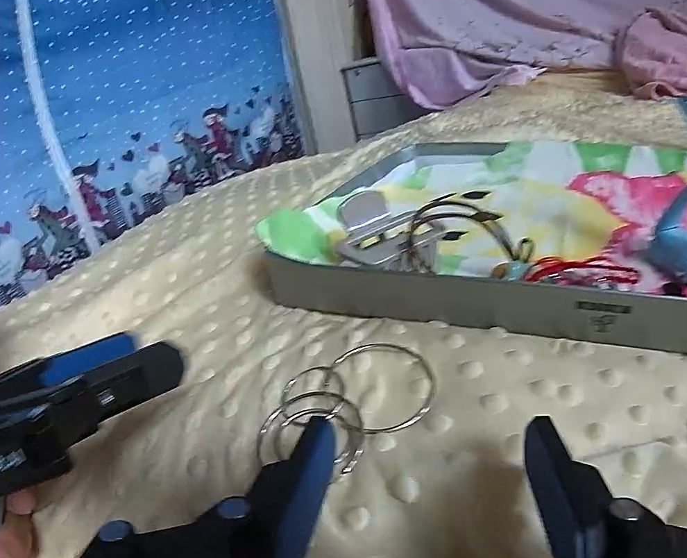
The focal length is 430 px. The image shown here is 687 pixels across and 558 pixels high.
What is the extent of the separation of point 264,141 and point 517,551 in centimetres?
113.1

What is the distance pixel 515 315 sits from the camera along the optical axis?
0.175 m

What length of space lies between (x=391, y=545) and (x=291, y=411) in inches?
2.80

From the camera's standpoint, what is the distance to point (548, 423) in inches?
3.97

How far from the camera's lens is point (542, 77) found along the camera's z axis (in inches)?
39.75

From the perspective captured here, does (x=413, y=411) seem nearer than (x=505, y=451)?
No

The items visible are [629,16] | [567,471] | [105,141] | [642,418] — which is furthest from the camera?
[629,16]

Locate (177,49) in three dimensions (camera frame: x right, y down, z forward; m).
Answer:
(-0.416, -0.541, 0.854)

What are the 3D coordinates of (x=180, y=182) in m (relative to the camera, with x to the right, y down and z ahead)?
(-0.379, -0.223, 0.915)

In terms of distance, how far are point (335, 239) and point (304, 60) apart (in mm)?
1222

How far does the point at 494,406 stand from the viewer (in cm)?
14.5

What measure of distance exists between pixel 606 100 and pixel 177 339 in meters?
0.897

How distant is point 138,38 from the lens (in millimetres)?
771

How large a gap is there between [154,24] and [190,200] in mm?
653

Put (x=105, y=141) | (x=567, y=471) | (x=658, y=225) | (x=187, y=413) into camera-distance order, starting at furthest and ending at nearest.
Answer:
(x=105, y=141) > (x=658, y=225) > (x=187, y=413) > (x=567, y=471)

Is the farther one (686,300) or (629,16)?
(629,16)

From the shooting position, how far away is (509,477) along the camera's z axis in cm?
12.0

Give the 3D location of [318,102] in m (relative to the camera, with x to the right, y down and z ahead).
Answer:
(-0.105, -0.600, 1.370)

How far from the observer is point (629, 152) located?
12.13 inches

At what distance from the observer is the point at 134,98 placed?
80.2 centimetres

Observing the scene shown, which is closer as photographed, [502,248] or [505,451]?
[505,451]

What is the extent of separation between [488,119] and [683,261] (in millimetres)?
545

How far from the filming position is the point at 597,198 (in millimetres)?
298
